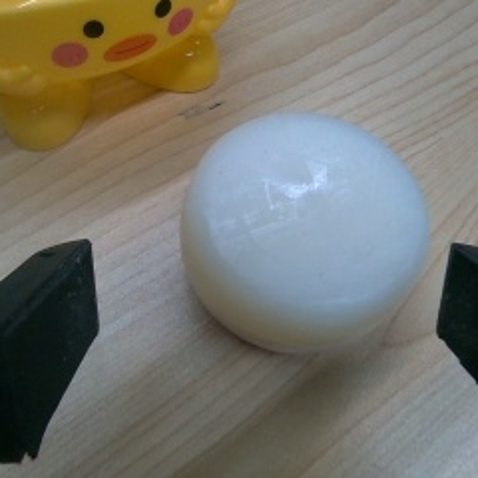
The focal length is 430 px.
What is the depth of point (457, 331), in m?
0.086
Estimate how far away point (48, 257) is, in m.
0.083
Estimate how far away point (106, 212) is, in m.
0.147
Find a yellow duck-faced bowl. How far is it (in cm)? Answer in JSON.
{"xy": [50, 44], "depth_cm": 11.6}
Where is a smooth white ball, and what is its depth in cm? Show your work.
Location: (305, 239)
Edges: (199, 166), (403, 302)
Size in the image = sqrt((403 - 199)^2 + (302 - 166)^2) = 245 px
Actual size ≈ 6.2 cm
Depth = focal length * actual size / size in the image = 430 * 6.2 / 245 = 10.9 cm
